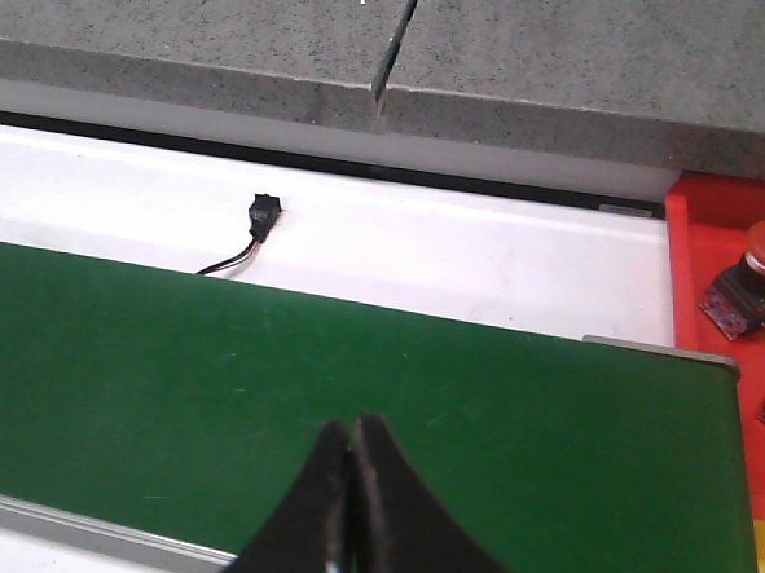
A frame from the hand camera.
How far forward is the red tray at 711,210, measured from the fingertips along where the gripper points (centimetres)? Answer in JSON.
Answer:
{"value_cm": 35.6}
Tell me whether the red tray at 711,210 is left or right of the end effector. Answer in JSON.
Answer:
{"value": "right"}
